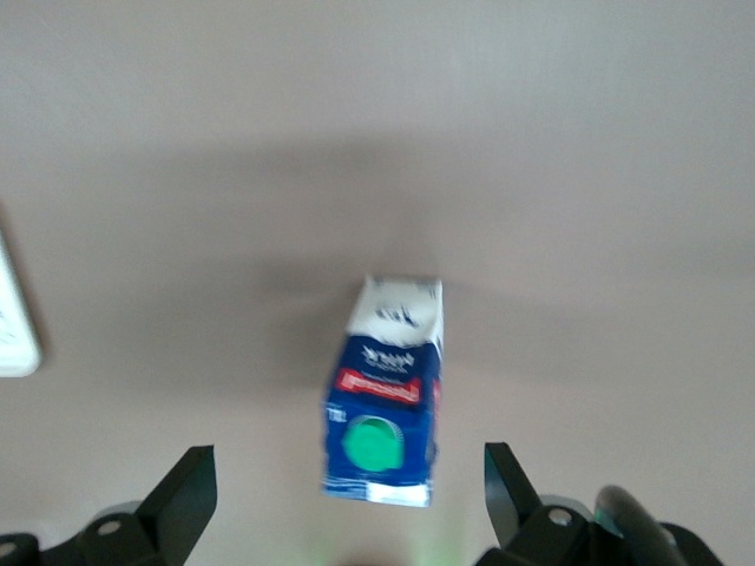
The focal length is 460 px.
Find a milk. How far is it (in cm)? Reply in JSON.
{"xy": [383, 407], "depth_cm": 28.7}
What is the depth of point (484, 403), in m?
0.498
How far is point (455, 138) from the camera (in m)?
0.397
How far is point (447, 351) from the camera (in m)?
0.477
